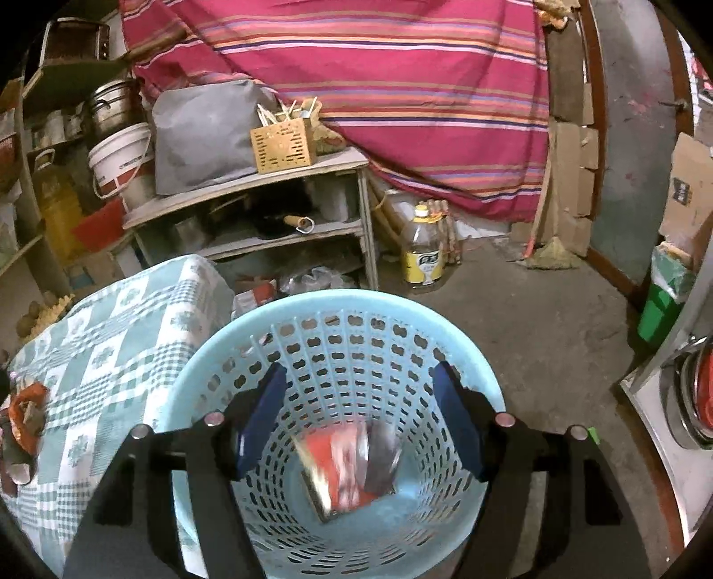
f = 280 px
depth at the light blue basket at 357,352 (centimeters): 29.3
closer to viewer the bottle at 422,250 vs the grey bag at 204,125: grey bag
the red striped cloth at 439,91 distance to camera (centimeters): 81.2
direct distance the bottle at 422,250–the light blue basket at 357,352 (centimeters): 76.1
